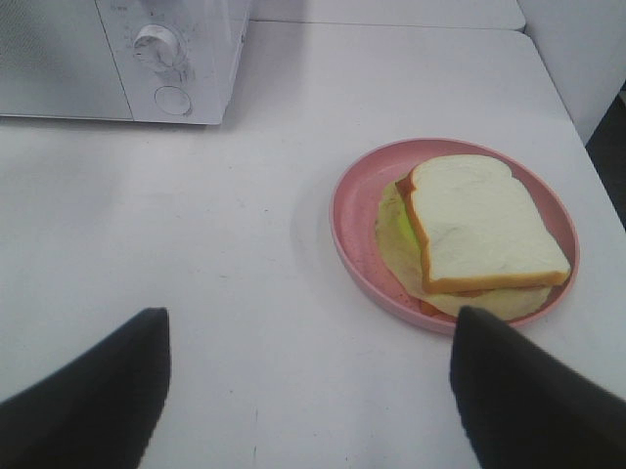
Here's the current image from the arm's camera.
**Question:** Tell me how to nudge the arm so it's aiming right at the microwave located at (147,61).
**Answer:** left by 14.0 cm, up by 4.5 cm

**Question:** I need to point straight at the round button located at (172,100). How much left/right, how much up/down?
**Answer:** left by 13.2 cm, up by 0.5 cm

**Question:** Where's the sandwich located at (464,238) relative to the claw, left or right?
**Answer:** right

